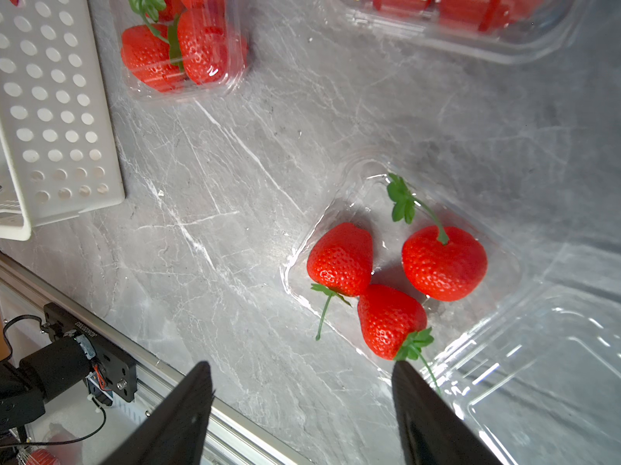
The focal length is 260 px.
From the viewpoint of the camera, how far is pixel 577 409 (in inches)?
6.09

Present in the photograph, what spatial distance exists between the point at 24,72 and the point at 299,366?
30.3 centimetres

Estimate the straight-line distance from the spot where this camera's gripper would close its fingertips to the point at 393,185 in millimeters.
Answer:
93

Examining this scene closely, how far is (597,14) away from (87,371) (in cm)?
57.0

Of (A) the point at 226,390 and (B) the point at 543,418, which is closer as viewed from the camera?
(B) the point at 543,418

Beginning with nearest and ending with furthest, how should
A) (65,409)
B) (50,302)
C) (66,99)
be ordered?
(66,99) → (50,302) → (65,409)

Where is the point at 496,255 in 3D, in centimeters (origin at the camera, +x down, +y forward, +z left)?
(1.2, 15.1, -10.5)

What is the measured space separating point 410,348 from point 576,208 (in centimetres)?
10.7

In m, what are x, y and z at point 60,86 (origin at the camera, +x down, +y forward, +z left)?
(-0.112, 0.205, 0.206)

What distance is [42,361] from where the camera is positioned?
32.3 centimetres

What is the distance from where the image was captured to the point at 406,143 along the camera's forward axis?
0.154 m

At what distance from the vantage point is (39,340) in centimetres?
44.1

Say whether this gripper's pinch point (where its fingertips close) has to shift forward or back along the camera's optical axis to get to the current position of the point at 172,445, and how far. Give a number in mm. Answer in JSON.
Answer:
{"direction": "back", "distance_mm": 27}

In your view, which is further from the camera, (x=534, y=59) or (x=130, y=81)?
(x=130, y=81)

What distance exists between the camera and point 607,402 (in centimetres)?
14.9

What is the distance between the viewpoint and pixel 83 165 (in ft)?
0.740

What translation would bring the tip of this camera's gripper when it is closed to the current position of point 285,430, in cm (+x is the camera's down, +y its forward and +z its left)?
(13.1, 16.1, 2.3)

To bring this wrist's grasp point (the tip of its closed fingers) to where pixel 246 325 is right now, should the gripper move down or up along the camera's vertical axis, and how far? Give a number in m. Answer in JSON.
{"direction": "down", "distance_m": 0.031}

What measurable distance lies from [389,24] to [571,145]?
0.107 metres

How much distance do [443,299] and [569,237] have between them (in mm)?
68

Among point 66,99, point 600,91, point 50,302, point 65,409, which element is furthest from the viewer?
point 65,409

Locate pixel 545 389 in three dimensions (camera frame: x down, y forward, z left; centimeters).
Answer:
(8.6, 15.9, -13.7)

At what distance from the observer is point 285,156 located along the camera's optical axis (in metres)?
0.186

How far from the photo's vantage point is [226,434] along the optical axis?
29.8cm

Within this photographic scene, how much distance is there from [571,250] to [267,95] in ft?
0.639

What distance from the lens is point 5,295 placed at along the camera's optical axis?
474 millimetres
